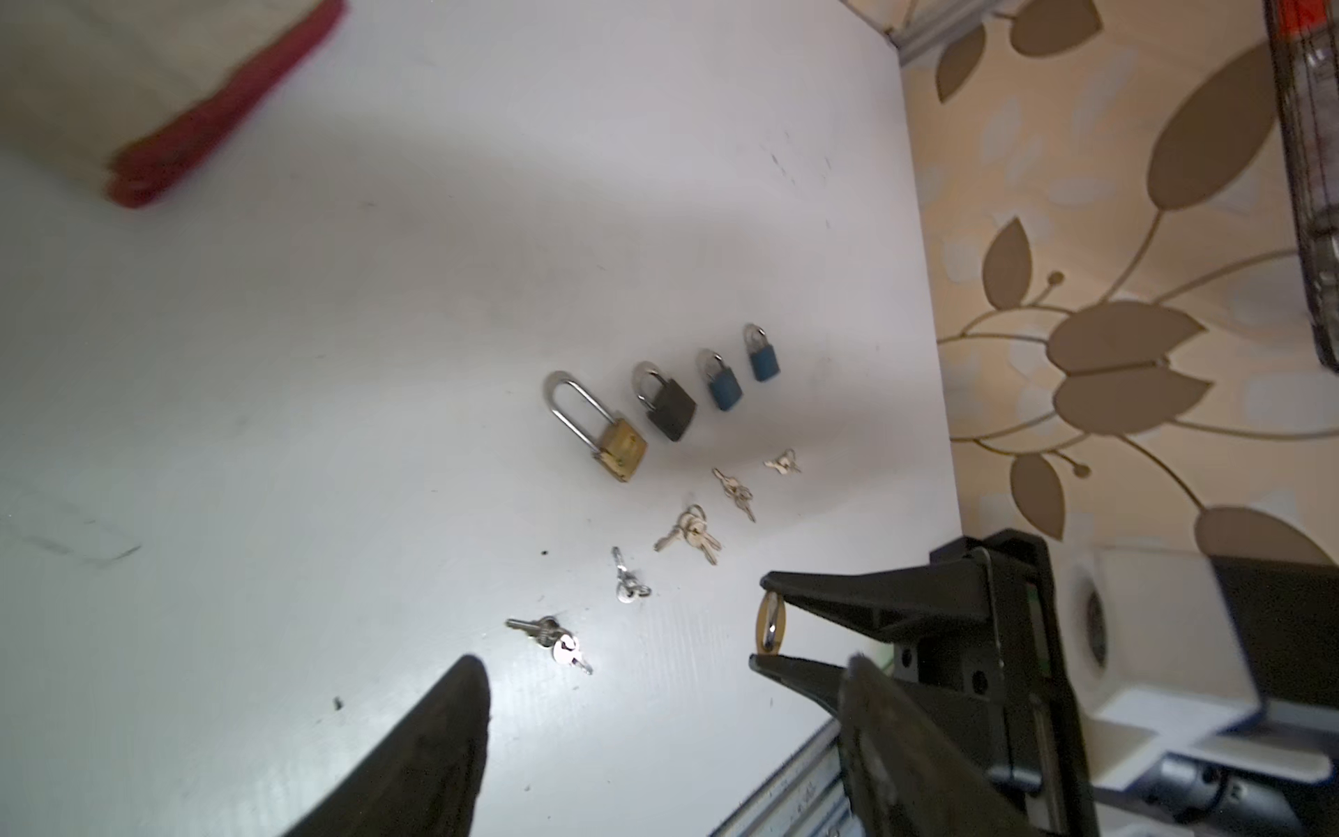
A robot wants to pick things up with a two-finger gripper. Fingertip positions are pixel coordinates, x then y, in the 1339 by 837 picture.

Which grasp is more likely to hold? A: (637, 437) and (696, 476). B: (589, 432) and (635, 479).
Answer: B

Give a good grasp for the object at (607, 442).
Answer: [[591, 423], [642, 474]]

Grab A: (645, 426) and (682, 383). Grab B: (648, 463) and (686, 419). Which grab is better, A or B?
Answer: A

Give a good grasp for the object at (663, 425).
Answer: [[644, 385], [690, 435]]

